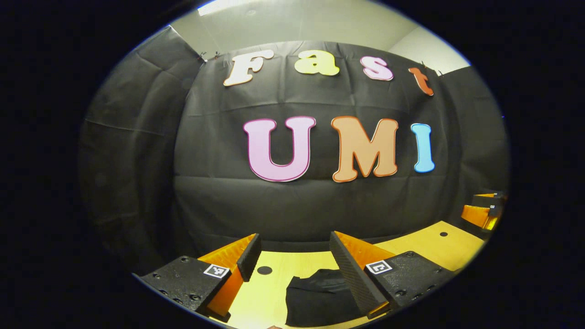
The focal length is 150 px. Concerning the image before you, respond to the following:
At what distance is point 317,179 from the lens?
53.5cm

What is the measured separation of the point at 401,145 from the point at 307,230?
59.3 centimetres

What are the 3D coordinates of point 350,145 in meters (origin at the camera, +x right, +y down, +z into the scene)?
(0.225, -0.092, 0.524)

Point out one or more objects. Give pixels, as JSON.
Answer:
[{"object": "black garment", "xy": [320, 297]}]

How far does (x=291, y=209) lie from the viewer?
0.535 meters

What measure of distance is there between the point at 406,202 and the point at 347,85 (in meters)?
0.682

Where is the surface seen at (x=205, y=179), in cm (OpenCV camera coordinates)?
(-38.0, 6.6, 55.5)

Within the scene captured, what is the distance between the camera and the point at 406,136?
0.508 metres

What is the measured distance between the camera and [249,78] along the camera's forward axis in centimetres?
60.4

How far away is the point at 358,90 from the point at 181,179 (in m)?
0.983

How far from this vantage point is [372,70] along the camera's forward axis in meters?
0.528

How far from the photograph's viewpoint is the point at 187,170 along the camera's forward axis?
22.31 inches

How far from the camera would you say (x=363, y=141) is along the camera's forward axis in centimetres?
52.1

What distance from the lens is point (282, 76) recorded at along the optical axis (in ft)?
1.906

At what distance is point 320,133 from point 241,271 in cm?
54.1
